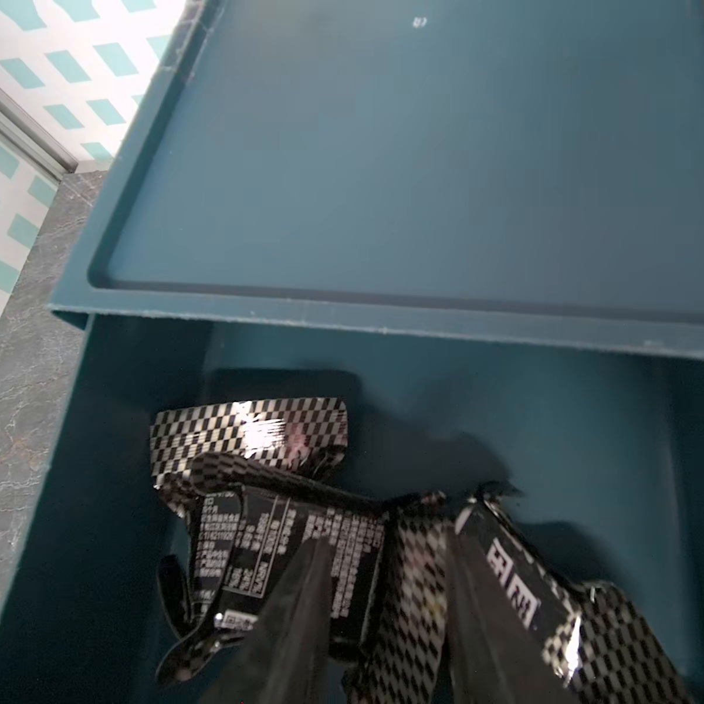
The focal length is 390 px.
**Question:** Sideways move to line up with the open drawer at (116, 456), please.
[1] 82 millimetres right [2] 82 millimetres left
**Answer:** 2

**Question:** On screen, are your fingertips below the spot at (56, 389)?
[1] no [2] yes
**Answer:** 2

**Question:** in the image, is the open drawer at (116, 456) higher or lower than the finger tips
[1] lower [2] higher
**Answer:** 2

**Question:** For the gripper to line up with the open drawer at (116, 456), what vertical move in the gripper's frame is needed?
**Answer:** 3 millimetres up

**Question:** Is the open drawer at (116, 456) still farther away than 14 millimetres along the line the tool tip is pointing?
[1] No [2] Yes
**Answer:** 2

